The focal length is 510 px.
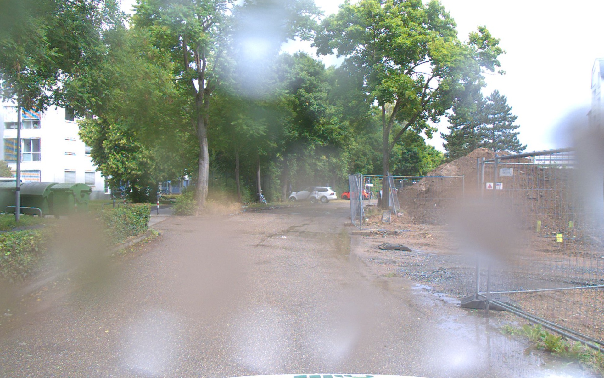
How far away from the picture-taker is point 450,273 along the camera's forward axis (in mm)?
10289

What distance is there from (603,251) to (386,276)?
7531 millimetres

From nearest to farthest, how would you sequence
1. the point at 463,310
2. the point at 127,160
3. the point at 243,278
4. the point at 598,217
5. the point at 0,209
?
the point at 463,310
the point at 243,278
the point at 598,217
the point at 0,209
the point at 127,160

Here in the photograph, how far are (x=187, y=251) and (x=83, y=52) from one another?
5.37 metres

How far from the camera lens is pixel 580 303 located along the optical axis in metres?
7.14

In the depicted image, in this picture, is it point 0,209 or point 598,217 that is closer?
point 598,217

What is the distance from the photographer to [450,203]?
23846 mm

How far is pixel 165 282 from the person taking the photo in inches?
339

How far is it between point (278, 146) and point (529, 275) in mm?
28630

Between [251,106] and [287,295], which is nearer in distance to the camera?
[287,295]

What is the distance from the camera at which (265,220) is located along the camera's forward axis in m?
24.3

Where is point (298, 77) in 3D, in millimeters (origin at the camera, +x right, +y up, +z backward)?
(-559, 7090, -34809)

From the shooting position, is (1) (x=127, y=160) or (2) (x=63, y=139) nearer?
(1) (x=127, y=160)

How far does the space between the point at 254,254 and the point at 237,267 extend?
2185mm

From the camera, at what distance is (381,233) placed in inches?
705

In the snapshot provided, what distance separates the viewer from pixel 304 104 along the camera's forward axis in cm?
3439

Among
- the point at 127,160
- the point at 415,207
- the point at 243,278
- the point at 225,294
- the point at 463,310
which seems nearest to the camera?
the point at 463,310

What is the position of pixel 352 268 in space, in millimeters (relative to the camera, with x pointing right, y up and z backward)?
(972, -1663, -10779)

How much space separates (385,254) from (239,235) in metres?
6.12

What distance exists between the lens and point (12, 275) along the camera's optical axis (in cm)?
660

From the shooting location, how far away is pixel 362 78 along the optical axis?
28.3 meters

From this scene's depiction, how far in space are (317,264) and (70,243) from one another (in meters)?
4.91

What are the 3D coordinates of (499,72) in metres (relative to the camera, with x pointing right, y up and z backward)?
(8.93, 5.01, -23.55)
